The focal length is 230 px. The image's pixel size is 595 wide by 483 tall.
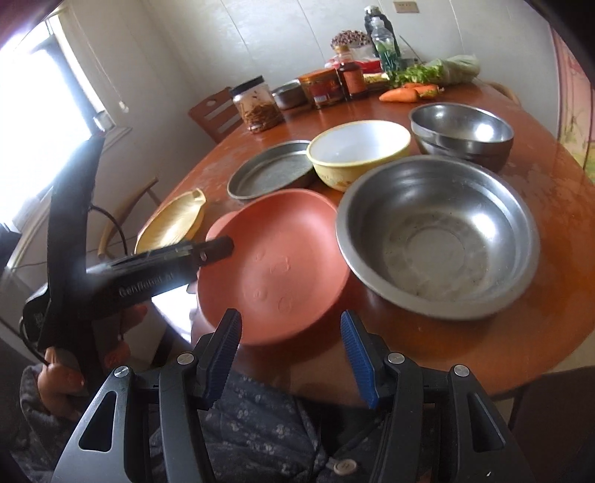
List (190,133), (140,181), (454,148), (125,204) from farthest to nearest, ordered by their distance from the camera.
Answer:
(190,133) > (140,181) > (125,204) > (454,148)

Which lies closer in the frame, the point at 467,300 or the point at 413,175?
the point at 467,300

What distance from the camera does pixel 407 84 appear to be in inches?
14.38

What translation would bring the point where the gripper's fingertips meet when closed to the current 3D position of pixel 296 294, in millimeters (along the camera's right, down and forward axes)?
(1, -6, 43)

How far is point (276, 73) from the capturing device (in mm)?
1040

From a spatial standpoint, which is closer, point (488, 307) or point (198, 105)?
point (488, 307)

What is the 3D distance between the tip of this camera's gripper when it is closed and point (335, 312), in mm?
40

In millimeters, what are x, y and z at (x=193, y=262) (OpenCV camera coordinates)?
(-61, 5, 130)

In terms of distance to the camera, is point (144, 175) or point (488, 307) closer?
point (488, 307)

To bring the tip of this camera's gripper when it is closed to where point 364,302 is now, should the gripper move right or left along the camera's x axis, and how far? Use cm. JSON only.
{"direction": "right", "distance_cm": 4.8}

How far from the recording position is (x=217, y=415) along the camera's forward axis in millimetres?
247

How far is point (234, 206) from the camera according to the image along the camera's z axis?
308 mm

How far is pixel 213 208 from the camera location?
32.9cm

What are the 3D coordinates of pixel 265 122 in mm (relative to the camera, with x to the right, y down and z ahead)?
(-70, -322, 494)

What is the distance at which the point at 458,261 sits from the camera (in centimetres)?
14.0

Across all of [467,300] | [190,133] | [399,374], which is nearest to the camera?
[399,374]

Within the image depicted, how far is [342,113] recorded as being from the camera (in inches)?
16.32

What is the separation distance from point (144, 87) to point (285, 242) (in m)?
1.415

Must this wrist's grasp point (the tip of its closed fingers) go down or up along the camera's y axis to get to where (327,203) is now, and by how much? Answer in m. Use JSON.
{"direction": "up", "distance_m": 0.079}

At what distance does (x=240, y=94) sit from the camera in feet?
1.434

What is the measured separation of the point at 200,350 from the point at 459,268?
17.1 cm

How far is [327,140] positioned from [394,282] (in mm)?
189

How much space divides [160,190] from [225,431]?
4.033ft

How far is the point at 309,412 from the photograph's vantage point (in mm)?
230

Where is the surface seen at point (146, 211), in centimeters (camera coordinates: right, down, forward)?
(-75.6, -21.7, 98.7)

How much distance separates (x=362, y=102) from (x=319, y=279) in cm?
47.3

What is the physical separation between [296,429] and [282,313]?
0.166 metres
